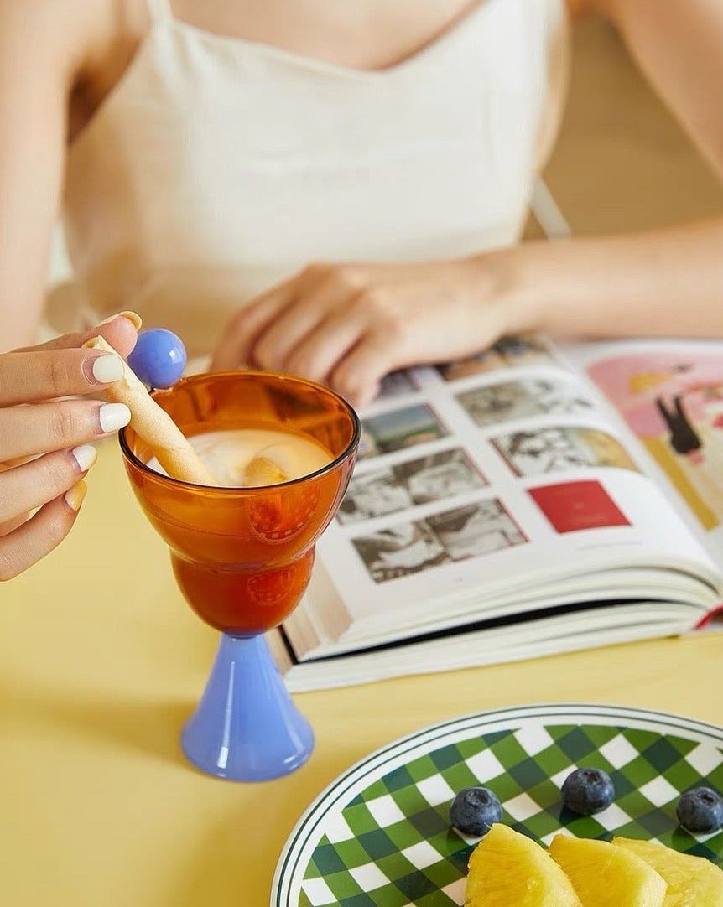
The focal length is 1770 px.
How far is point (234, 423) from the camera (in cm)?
69.1
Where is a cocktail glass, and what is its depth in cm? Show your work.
Location: (247, 557)
Edge pixels: (241, 778), (247, 372)
Span in pixels = √((247 − 241)² + (778 − 372)²) = 406 px
Real span ≈ 15.4 cm
Distance = focal length × real span / span in pixels = 1770 × 15.4 / 406 = 67.1 cm
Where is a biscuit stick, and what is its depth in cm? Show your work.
Location: (154, 425)
Edge pixels: (89, 340), (200, 484)
Span in pixels = √((200 − 89)² + (484 − 340)²) = 182 px
Real span ≈ 6.4 cm
Distance = focal length × real span / span in pixels = 1770 × 6.4 / 182 = 62.2 cm
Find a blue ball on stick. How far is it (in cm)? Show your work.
Location: (158, 357)
Edge pixels: (156, 328), (159, 386)
Span in pixels = √((159 − 156)² + (386 − 328)²) = 58 px
Real span ≈ 2.2 cm
Distance = focal length × real span / span in pixels = 1770 × 2.2 / 58 = 67.1 cm
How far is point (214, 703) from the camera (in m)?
0.696
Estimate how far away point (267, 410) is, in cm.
68.8
